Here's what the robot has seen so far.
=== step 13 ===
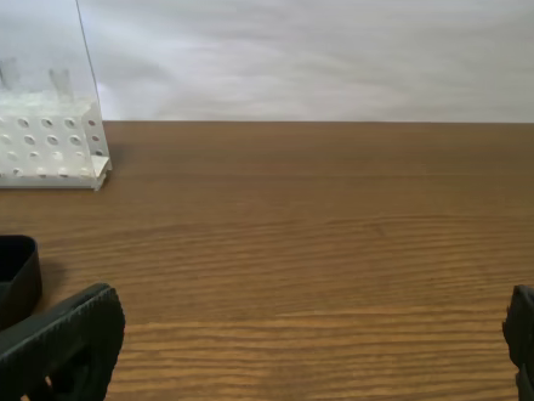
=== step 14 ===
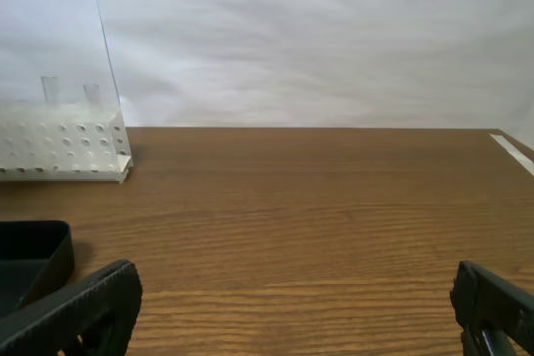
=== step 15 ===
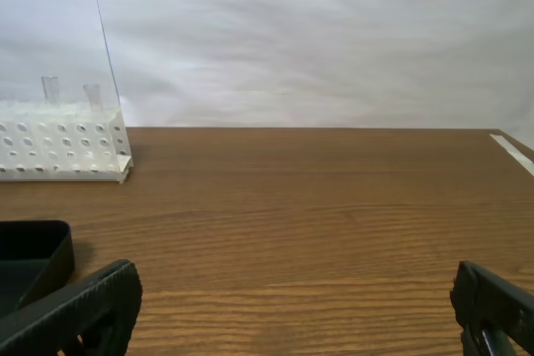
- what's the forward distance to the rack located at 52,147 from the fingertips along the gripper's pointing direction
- 27.0 cm
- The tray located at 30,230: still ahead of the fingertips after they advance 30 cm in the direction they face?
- no
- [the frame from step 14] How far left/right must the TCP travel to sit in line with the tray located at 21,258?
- 27.7 cm to the left
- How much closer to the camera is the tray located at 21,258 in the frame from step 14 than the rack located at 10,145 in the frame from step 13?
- 8.9 cm
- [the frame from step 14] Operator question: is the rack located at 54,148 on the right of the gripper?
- no
